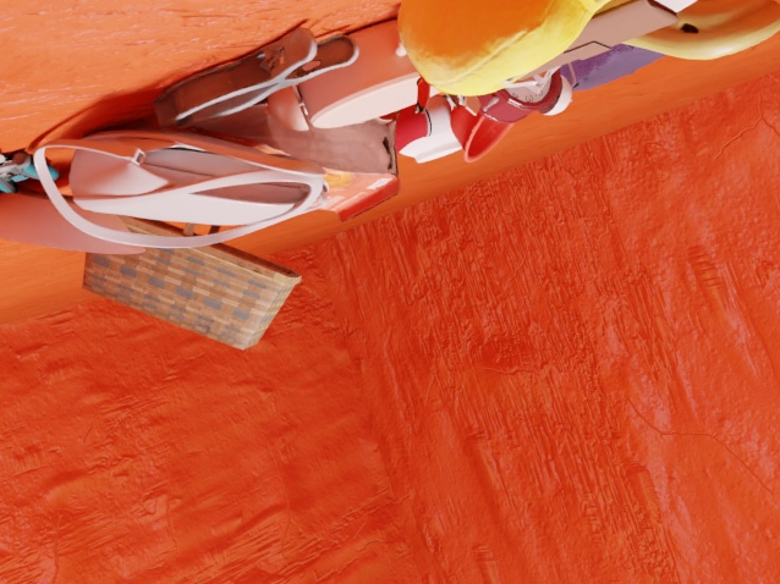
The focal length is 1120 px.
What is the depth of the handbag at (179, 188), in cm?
88.3
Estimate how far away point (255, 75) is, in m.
0.81
